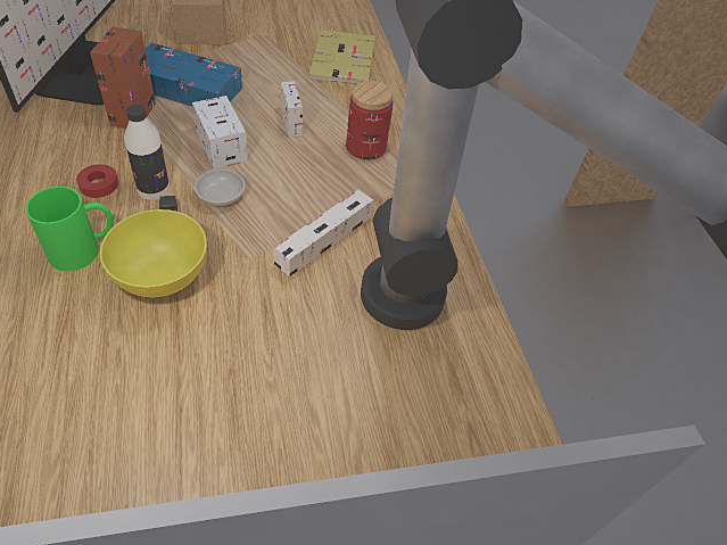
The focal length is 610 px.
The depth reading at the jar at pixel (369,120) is 44.6 inches.
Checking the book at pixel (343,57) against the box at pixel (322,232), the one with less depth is the box.
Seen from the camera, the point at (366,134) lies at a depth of 45.6 inches.
